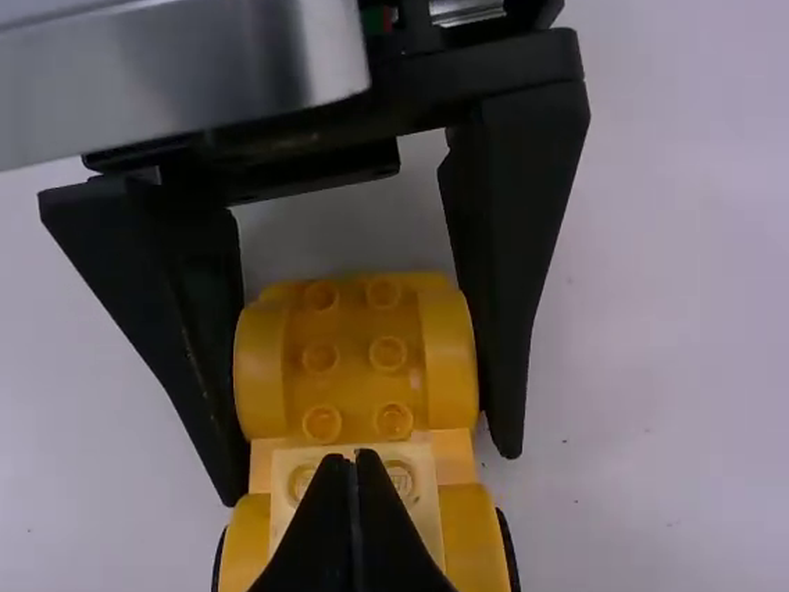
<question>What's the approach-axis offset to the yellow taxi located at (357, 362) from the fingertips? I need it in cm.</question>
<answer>Roughly 2.3 centimetres.</answer>
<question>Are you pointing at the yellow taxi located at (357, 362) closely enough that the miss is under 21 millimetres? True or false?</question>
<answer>True.</answer>
